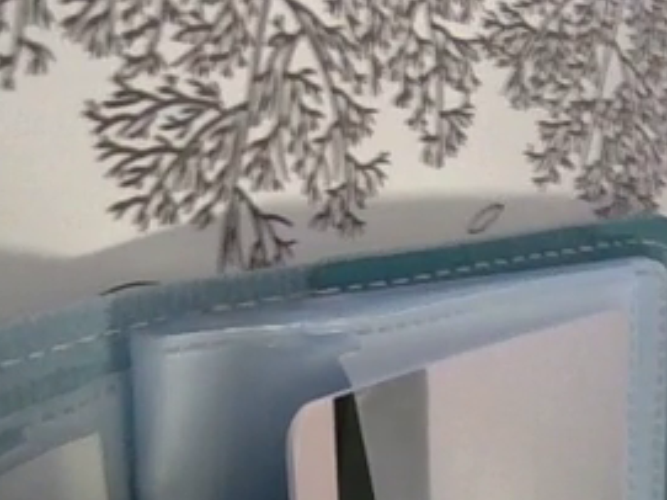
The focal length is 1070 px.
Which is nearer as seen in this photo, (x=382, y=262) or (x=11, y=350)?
(x=11, y=350)

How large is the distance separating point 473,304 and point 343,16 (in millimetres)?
30

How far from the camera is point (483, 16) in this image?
0.12m

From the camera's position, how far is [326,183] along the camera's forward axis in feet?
0.34

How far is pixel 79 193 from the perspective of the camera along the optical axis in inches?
3.36

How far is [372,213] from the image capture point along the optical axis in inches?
4.20

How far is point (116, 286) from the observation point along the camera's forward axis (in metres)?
0.09

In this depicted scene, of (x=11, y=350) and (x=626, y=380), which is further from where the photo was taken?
(x=626, y=380)

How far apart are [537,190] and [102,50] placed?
57 millimetres

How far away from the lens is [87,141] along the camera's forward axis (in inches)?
3.37

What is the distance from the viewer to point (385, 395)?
0.322ft

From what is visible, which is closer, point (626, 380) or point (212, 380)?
point (212, 380)

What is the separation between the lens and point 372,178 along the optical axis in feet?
0.35

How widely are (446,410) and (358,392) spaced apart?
0.51 inches

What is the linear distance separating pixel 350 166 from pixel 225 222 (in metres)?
0.02

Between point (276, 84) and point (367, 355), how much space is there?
2.6 cm

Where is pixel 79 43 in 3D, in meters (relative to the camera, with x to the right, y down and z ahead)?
(-0.020, -0.016, 0.085)

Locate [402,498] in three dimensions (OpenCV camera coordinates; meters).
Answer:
(0.006, 0.024, 0.100)

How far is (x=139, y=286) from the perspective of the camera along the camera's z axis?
0.09 m

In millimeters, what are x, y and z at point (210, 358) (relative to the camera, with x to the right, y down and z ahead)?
(-10, 9, 87)
